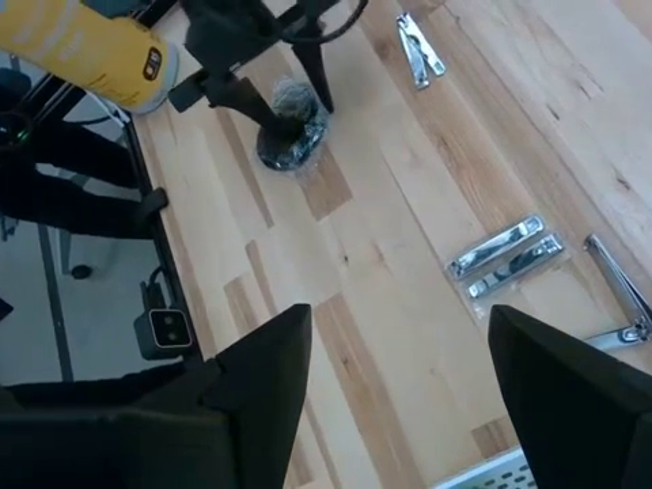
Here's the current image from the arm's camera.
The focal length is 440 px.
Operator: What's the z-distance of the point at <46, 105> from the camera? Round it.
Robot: 71 centimetres
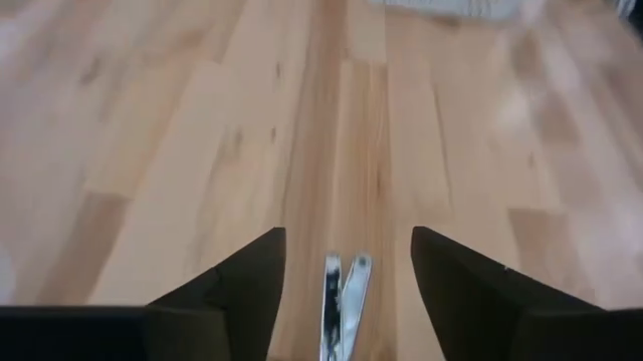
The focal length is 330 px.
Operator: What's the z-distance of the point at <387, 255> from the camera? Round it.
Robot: 22 centimetres
